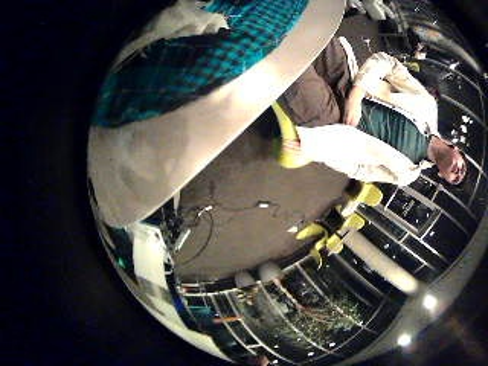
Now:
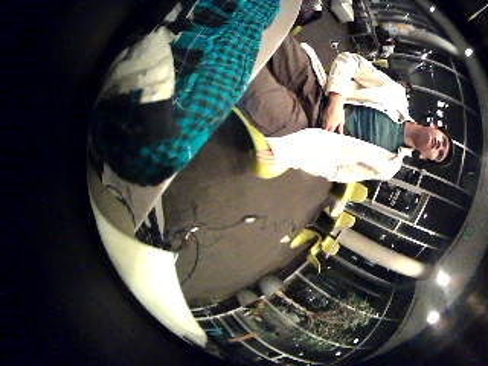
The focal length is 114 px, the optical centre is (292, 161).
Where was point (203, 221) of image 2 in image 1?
[218, 201]
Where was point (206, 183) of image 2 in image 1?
[228, 165]
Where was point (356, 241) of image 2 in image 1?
[360, 245]
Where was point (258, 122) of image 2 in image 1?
[293, 110]
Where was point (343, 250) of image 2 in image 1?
[346, 251]
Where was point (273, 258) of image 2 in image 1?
[278, 246]
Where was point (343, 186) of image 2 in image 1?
[359, 187]
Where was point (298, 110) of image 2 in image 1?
[332, 104]
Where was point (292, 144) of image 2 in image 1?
[320, 137]
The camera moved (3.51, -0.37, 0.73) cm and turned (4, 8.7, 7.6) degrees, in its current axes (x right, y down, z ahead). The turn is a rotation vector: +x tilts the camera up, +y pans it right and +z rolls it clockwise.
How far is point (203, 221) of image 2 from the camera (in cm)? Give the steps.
Same point in image 1: (218, 201)
Lens distortion: too large to triangulate
Estimated depth ≈ 75.7 cm
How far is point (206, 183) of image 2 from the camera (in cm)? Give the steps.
Same point in image 1: (228, 165)
Lens distortion: too large to triangulate
Estimated depth ≈ 73.1 cm
